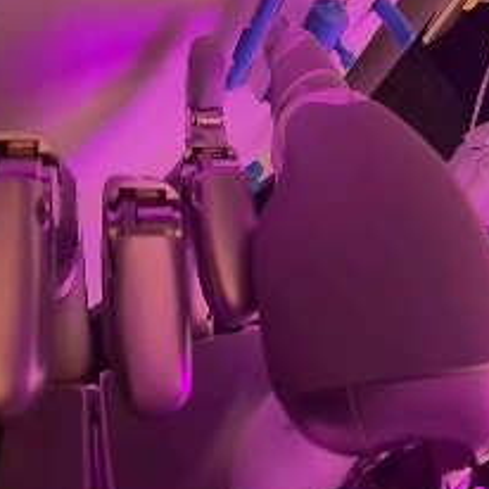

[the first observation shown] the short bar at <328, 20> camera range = 0.134 metres.
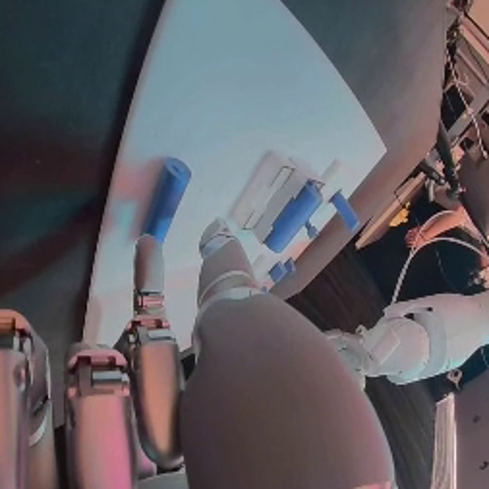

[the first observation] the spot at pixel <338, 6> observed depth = 0.140 metres.
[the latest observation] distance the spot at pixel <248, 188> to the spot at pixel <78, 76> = 0.142 metres.
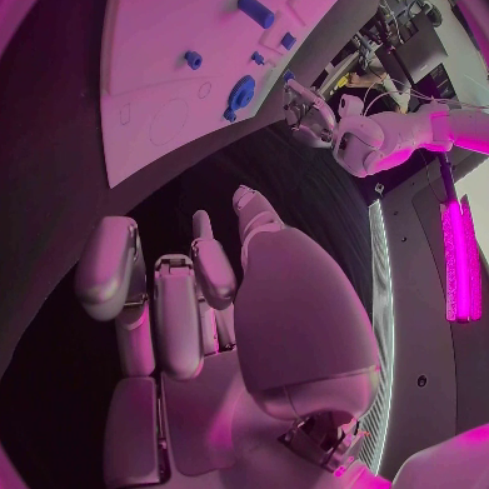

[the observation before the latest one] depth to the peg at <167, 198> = 0.127 metres.
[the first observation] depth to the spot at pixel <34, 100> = 0.091 metres.
